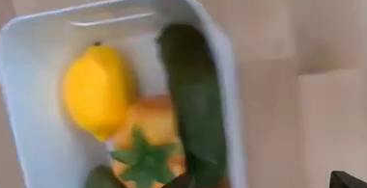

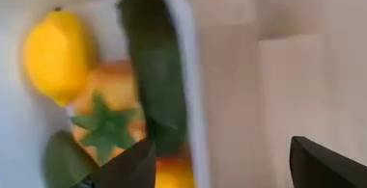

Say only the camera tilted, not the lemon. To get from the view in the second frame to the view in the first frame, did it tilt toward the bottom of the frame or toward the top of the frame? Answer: toward the top of the frame
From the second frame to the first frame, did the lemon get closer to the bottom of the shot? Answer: yes
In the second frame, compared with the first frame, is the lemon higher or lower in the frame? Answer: higher
